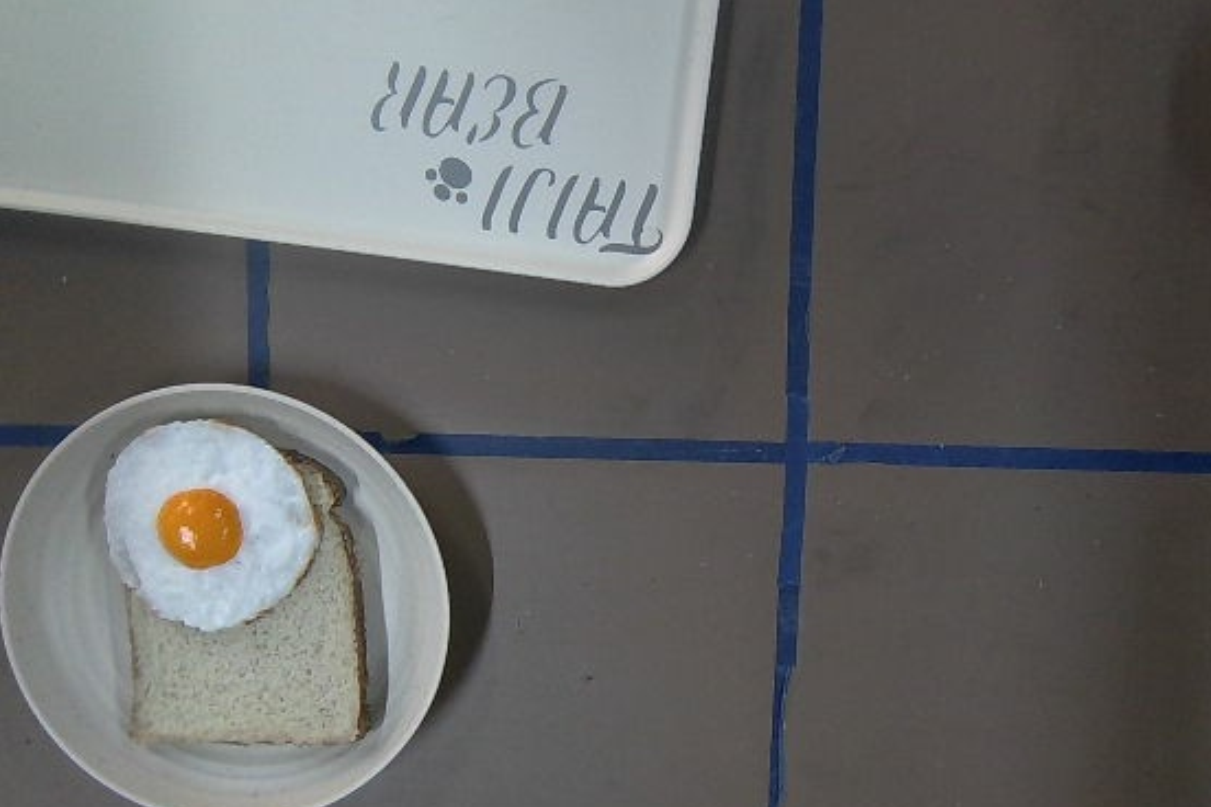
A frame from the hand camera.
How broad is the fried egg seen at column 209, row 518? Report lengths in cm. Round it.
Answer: Approximately 9 centimeters
